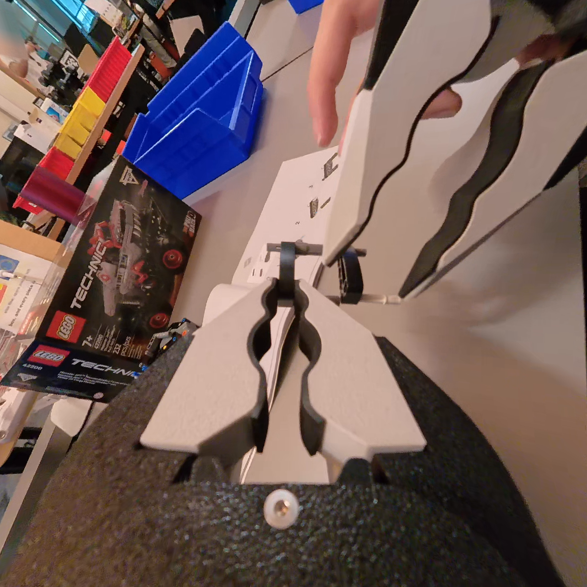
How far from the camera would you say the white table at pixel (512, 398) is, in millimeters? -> I'd estimate 166 millimeters.
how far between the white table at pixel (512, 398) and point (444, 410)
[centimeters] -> I'd say 13.3 centimeters.
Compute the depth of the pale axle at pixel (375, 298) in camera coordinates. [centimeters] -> Approximately 14.6 centimeters.
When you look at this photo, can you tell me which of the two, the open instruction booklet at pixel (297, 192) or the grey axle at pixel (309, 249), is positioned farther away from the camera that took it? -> I'd go with the open instruction booklet.
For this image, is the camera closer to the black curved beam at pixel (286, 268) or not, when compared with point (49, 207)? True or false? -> true
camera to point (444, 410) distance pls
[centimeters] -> Depth: 7.2 centimeters.
